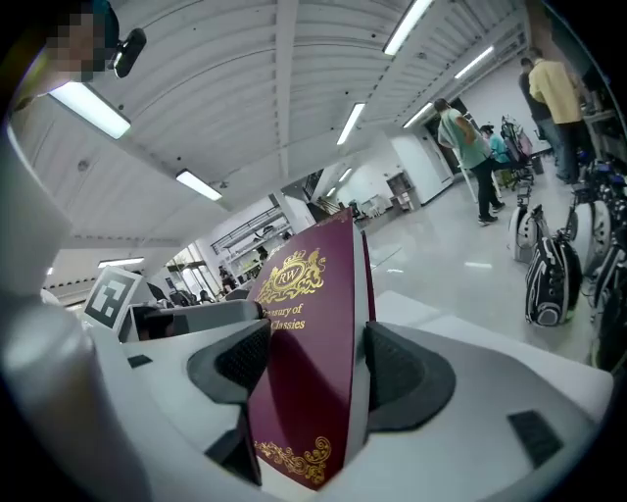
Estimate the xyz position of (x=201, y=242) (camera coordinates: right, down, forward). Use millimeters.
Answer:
(-4680, -296, 5173)

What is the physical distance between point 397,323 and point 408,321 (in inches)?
1.90

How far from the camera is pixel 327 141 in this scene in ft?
11.334

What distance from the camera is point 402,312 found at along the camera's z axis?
0.604 meters

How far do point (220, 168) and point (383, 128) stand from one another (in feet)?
15.034

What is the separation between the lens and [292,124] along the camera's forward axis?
226.3 centimetres

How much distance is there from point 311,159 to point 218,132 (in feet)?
9.652

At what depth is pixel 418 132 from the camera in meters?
3.638

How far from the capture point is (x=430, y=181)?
3.960 metres

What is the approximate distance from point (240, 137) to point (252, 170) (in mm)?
1097

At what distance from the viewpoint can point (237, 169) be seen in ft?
7.948

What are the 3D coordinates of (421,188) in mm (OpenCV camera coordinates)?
(3360, -1950, 3951)

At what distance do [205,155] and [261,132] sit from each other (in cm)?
100.5

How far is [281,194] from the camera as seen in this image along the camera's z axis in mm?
4117

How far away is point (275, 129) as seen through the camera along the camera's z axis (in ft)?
7.206

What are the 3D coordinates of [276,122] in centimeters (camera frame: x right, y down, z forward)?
(-67.1, -218.0, 202.6)

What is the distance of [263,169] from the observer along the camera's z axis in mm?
3223
